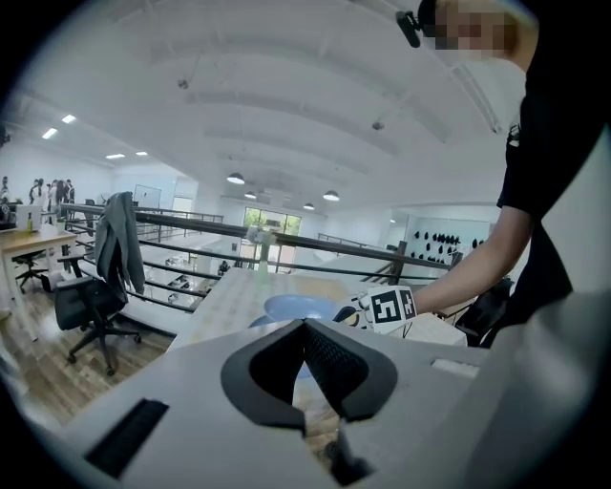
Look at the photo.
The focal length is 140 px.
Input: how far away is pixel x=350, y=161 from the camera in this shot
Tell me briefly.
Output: The range from the camera to pixel x=350, y=161 is 374 cm.
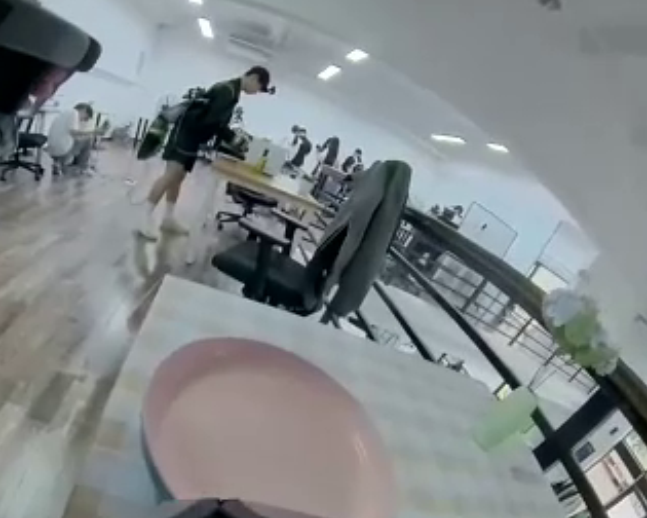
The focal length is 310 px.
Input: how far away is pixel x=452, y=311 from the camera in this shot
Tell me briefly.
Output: The range from the camera to pixel x=452, y=311 is 114 cm.
